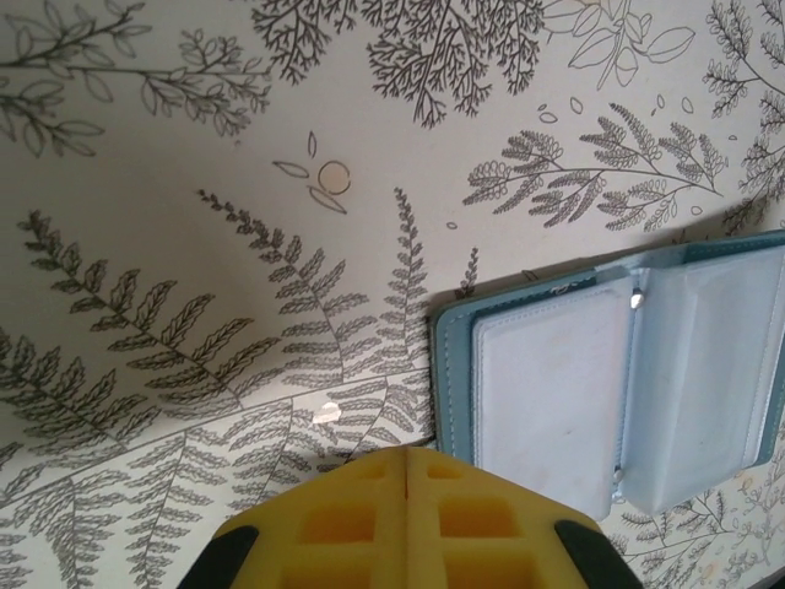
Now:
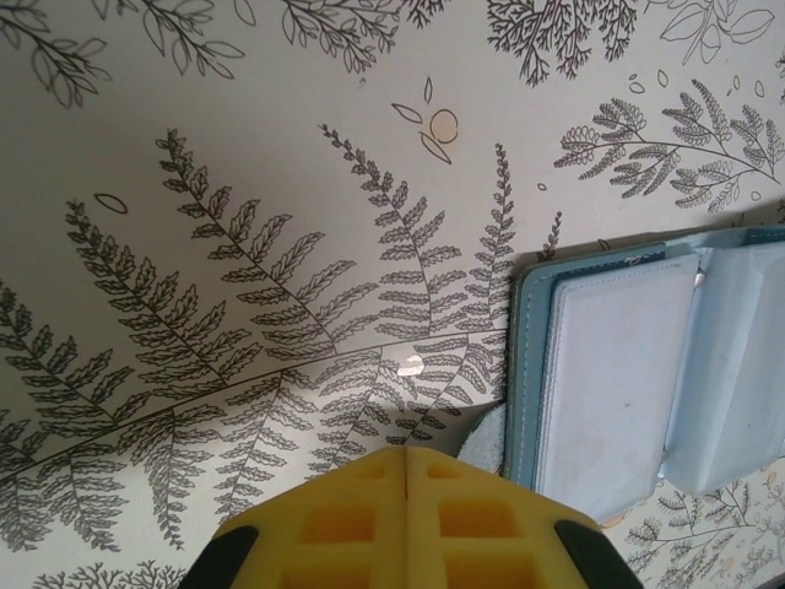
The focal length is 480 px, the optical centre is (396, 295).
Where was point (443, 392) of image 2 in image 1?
[365, 434]
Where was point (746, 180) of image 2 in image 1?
[683, 196]
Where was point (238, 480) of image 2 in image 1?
[151, 539]
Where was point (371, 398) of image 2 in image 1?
[286, 447]
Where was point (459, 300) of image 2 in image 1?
[372, 344]
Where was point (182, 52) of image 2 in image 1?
[34, 135]
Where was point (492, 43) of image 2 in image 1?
[378, 90]
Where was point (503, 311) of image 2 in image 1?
[423, 350]
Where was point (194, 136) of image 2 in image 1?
[58, 216]
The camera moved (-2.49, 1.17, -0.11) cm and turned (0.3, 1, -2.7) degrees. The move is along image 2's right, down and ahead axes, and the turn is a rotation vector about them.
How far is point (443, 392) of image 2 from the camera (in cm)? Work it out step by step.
Same point in image 1: (365, 434)
Lens distortion: small
Corrected for the turn = (365, 434) rotated by (-0.3, -1, 2.7) degrees = (350, 435)
Disparity in x = 350 - 443 = -93 px
Pixels from centre = 350 - 396 = -46 px
Depth = (focal length × move right - pixels from centre × move ahead) / disparity = (480 × (-2.49) - (-46) × (-0.11)) / (-93) = (-1195.2 - 5.06) / (-93) = -1200.26 / (-93) = 12.9 cm
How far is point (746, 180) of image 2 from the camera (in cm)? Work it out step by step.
Same point in image 1: (683, 196)
Lens distortion: small
Corrected for the turn = (683, 196) rotated by (-0.3, -1, 2.7) degrees = (676, 213)
Disparity in x = 676 - 746 = -70 px
Pixels from centre = 676 - 396 = 280 px
Depth = (focal length × move right - pixels from centre × move ahead) / disparity = (480 × (-2.49) - 280 × (-0.11)) / (-70) = (-1195.2 - (-30.8)) / (-70) = -1164.4 / (-70) = 16.6 cm
